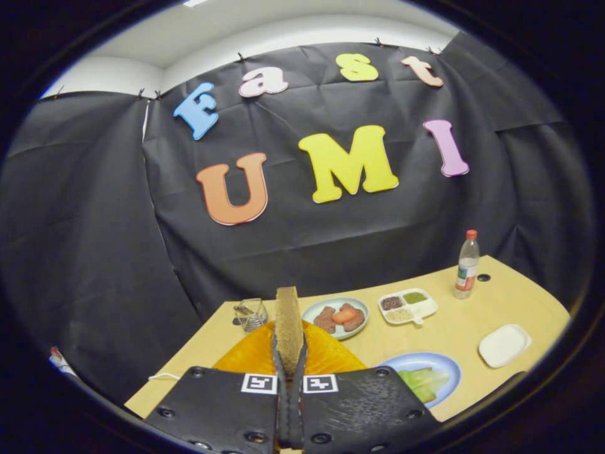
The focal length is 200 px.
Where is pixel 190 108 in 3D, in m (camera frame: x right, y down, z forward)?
(-0.565, -0.701, 0.739)

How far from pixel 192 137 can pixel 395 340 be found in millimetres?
1184

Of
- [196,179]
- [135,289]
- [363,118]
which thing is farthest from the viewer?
[196,179]

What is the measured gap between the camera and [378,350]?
0.367 meters

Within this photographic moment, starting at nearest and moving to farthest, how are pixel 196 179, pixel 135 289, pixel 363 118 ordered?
1. pixel 135 289
2. pixel 363 118
3. pixel 196 179

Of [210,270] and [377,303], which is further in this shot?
[210,270]

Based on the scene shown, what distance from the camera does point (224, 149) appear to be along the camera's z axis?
0.789m

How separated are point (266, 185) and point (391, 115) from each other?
66.5cm

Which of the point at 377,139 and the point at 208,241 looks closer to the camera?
the point at 377,139

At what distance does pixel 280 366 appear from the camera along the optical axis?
0.074 m

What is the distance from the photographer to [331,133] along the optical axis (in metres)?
0.749

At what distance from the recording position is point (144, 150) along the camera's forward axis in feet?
2.343

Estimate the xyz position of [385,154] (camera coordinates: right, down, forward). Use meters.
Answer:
(0.345, -0.347, 0.742)

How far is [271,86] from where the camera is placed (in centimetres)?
71.3

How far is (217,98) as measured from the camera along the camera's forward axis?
73.7 centimetres

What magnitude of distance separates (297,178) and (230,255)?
18.40 inches

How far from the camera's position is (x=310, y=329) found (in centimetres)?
11.9

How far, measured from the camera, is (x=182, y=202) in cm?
78.8

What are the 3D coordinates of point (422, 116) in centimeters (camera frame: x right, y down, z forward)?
(55.7, -58.4, 67.0)

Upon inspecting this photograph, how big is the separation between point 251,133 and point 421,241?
91.7 centimetres

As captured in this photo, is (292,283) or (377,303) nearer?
(377,303)

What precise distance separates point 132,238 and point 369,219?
995mm

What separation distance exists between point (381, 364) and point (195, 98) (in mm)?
1387
